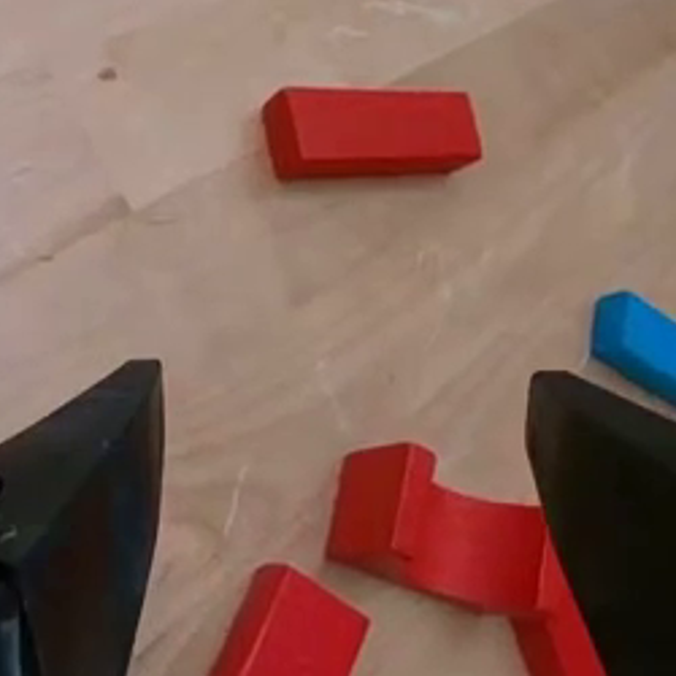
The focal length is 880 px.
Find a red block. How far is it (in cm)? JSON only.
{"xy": [339, 131], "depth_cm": 26.9}
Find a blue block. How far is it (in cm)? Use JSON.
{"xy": [653, 350], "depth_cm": 31.9}
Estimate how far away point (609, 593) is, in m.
0.09
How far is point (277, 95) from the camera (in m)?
0.27
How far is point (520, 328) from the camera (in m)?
0.31
